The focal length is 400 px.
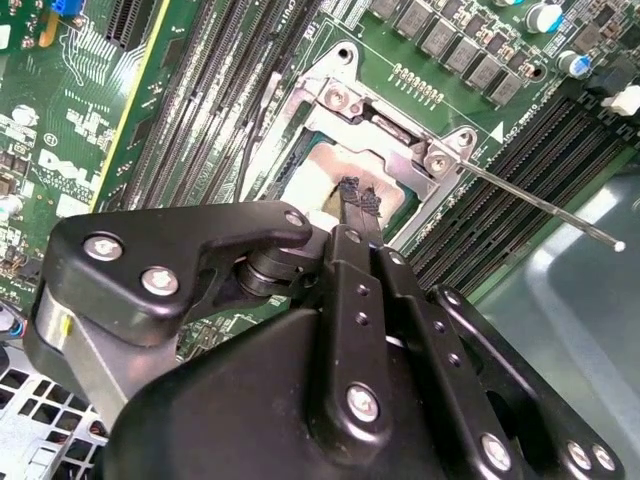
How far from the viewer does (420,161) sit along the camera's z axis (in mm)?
156

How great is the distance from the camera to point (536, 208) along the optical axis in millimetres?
166

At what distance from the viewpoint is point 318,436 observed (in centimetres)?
6.0

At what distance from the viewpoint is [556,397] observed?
9.4 centimetres

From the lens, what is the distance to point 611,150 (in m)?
0.15

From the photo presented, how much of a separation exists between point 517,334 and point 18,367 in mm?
281

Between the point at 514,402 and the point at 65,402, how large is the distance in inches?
10.12

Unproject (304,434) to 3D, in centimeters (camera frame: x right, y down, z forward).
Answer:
(-0.2, 3.0, 6.1)

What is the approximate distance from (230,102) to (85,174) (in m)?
0.07

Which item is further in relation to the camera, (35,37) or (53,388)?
(53,388)

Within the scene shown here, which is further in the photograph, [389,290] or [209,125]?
[209,125]

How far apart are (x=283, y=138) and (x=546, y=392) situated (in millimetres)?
117

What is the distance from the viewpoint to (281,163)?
0.510 feet

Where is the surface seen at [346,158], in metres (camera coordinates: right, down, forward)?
(0.011, -0.030, 0.151)

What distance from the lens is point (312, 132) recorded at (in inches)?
5.85

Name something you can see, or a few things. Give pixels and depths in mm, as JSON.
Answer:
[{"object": "thin straight metal locking lever", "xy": [540, 205], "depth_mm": 112}]

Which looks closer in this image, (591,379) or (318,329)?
(318,329)

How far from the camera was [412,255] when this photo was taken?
181 millimetres
